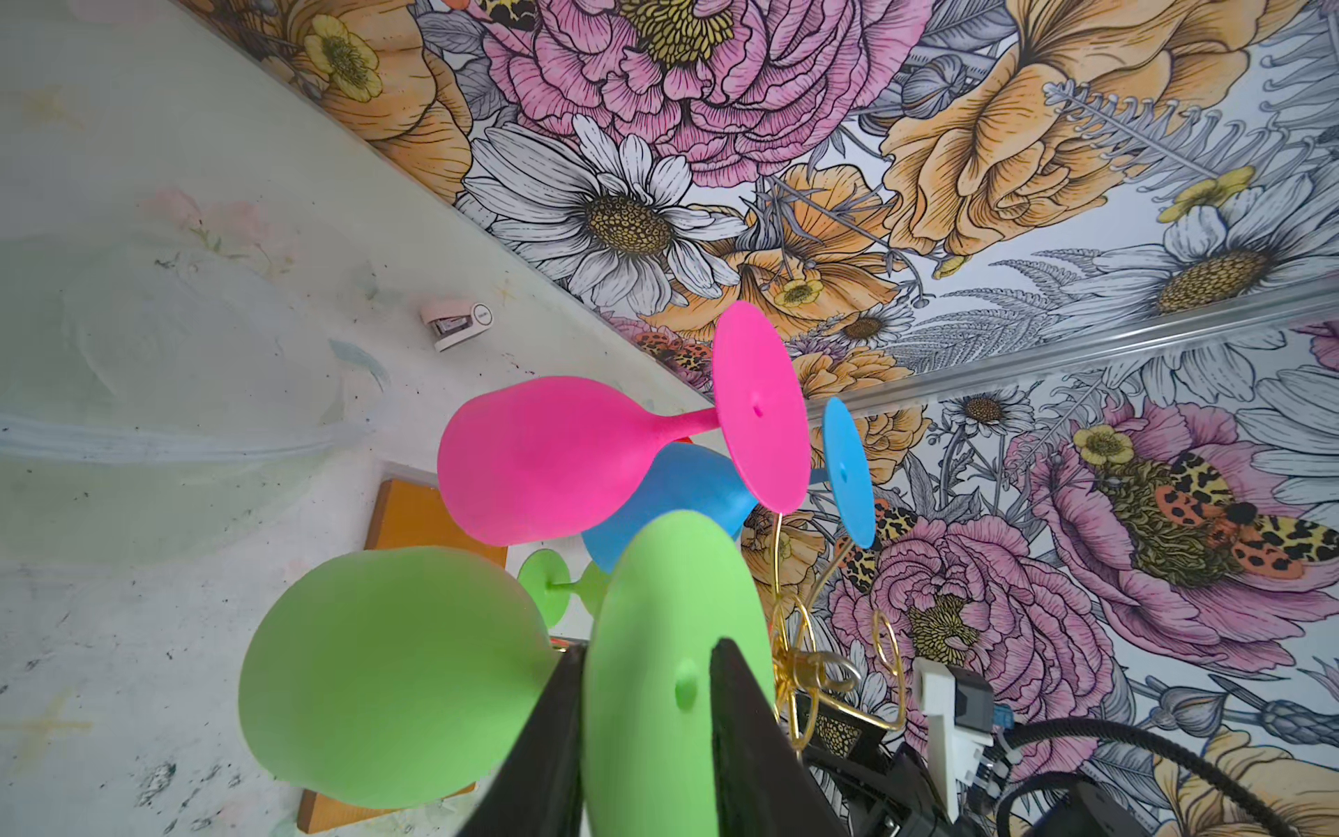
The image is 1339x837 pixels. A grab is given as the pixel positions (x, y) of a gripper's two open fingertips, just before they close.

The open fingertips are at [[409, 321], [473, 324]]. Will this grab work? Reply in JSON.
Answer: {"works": false, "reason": "finger_hits_object"}

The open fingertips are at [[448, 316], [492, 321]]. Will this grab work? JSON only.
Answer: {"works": false, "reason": "finger_hits_object"}

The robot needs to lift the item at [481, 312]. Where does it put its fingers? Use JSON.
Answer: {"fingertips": [[437, 294], [466, 352]]}

